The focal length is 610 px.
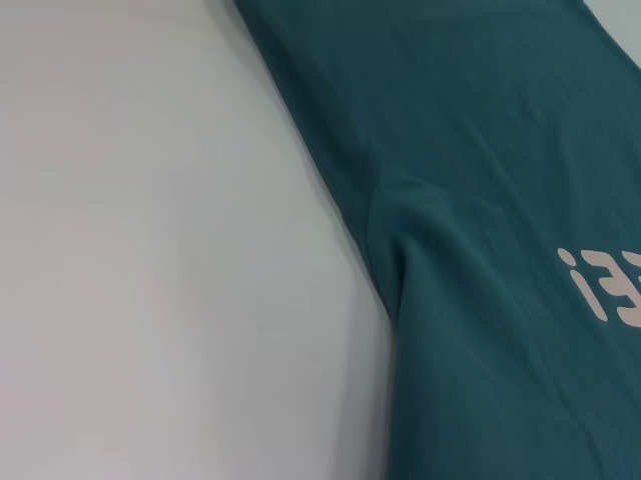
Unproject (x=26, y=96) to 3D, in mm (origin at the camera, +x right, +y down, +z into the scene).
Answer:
(-124, -64, 265)

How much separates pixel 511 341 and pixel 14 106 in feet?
0.784

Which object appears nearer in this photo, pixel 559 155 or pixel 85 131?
pixel 85 131

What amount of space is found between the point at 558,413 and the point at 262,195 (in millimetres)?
162

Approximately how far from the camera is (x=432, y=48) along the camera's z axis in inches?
18.93

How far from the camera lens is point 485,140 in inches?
16.28

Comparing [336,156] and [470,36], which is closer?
[336,156]

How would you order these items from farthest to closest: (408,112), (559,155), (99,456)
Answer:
(559,155) > (408,112) > (99,456)

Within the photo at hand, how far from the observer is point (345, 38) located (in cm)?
42.7

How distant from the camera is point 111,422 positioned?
188mm

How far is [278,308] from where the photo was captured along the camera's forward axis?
244mm

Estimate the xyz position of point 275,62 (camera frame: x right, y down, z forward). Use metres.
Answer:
(-0.023, -0.109, 0.367)

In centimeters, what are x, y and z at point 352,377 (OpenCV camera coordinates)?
(1.5, 5.2, 23.7)

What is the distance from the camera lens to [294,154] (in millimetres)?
318

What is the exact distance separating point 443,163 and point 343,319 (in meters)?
0.153

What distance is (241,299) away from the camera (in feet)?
0.787

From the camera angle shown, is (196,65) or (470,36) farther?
(470,36)

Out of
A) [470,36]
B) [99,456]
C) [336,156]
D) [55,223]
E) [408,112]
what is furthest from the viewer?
[470,36]

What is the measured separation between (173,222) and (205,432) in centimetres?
9.1

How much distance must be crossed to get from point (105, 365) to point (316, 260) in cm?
10.5

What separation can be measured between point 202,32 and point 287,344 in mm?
213

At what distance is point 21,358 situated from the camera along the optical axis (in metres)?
0.189

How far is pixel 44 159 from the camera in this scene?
0.804ft
